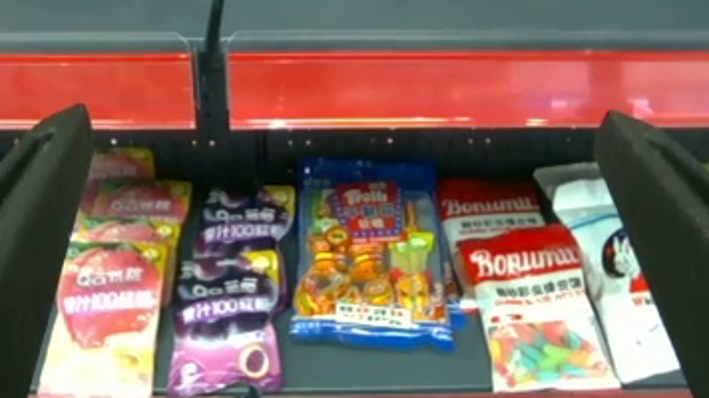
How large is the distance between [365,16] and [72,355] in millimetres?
461

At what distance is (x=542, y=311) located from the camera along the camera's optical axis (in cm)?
65.7

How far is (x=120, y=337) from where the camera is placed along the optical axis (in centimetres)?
61.7

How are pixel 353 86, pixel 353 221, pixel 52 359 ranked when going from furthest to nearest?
pixel 353 221 > pixel 52 359 > pixel 353 86

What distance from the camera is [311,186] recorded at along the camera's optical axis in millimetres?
730

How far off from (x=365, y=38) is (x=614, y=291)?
0.465m

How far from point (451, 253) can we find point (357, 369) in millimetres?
162

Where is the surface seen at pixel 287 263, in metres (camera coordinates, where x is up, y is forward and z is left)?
(-0.070, 0.692, 0.071)

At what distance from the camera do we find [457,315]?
0.667m

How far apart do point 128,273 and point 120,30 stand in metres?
0.377

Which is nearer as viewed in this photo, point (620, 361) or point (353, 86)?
point (353, 86)

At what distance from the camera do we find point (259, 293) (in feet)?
2.172

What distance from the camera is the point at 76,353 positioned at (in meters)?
0.612

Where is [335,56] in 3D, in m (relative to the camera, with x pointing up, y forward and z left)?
(0.071, 0.323, 0.010)

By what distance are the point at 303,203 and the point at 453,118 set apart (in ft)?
1.294

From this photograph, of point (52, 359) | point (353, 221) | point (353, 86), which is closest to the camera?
point (353, 86)

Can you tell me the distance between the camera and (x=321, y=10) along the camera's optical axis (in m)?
0.339

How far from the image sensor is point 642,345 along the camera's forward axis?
2.149 ft

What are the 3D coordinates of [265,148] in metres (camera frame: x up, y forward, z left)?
(0.059, 0.758, 0.105)

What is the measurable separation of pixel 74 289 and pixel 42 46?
0.384 metres

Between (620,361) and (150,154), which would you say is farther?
(150,154)

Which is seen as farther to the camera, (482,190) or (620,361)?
(482,190)

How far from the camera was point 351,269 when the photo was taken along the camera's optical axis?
2.184 ft
